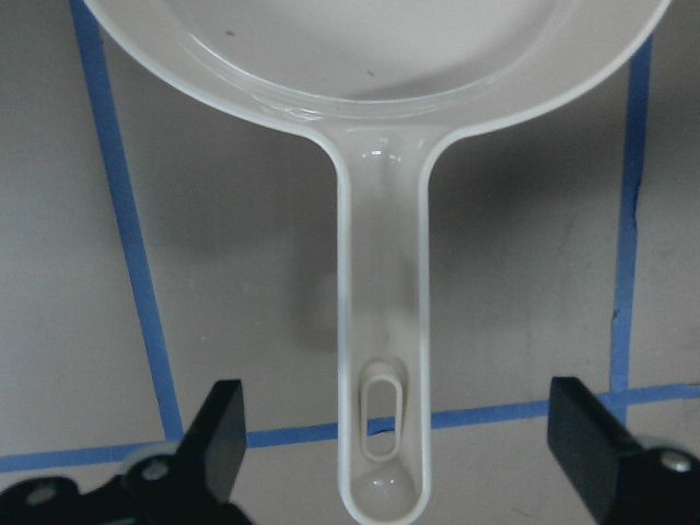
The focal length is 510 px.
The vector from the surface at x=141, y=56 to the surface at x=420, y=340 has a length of 14 centimetres.
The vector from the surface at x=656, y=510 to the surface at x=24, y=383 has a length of 27 centimetres.
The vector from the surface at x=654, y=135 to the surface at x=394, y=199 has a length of 14 centimetres.
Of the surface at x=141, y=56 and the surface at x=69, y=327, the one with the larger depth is the surface at x=69, y=327.
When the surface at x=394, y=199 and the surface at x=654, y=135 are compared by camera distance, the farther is the surface at x=654, y=135.
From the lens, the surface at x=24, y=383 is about 25 centimetres away.
